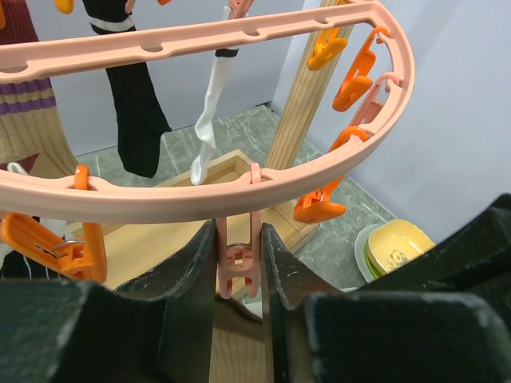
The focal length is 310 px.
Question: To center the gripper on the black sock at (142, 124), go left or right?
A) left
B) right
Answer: A

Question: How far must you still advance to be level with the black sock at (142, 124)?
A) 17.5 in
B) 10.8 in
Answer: B

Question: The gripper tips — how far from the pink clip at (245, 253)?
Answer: 0.4 in

